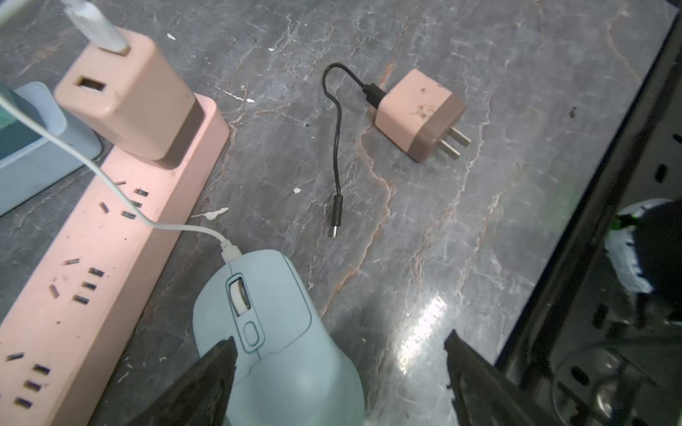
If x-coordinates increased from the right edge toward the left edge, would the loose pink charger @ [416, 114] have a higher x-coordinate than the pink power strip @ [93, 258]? no
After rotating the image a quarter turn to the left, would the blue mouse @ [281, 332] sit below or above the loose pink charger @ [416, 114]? below
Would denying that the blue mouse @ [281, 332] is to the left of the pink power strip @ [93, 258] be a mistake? no
